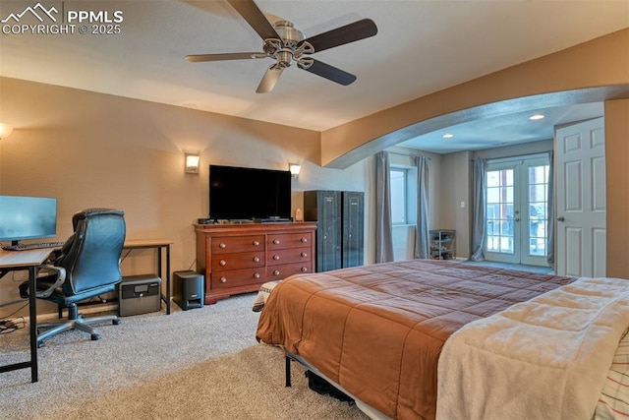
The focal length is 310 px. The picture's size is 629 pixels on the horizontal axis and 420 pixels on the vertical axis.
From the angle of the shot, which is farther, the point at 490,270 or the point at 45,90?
the point at 45,90

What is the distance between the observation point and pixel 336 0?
78.9 inches

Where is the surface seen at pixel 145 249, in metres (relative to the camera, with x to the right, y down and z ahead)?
(-2.04, 0.48, 3.73)

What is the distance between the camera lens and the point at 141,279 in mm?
3373

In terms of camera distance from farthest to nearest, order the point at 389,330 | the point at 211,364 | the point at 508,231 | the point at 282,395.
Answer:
the point at 508,231, the point at 211,364, the point at 282,395, the point at 389,330

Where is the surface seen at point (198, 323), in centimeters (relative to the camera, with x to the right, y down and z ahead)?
(-116, 113, 308)

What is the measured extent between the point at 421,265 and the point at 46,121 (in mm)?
4021

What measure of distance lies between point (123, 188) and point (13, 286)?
1.39 m

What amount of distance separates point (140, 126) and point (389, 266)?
332 centimetres

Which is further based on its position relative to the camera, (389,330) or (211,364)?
(211,364)

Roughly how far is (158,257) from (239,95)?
217 cm

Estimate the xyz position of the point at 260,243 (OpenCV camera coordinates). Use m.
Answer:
(-0.70, 0.44, 4.05)

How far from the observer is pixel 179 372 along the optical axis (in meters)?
2.12

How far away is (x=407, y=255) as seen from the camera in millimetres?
6500

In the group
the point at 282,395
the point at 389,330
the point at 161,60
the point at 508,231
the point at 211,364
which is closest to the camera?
the point at 389,330

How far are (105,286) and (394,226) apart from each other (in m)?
5.03

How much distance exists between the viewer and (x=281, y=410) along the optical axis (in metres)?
1.70

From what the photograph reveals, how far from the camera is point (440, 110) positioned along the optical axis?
3.44 m

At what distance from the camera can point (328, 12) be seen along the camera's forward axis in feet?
6.96

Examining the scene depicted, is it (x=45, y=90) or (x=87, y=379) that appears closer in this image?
(x=87, y=379)

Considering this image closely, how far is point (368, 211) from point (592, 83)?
3729mm

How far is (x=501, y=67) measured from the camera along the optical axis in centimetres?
289

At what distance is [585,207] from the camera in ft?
11.9
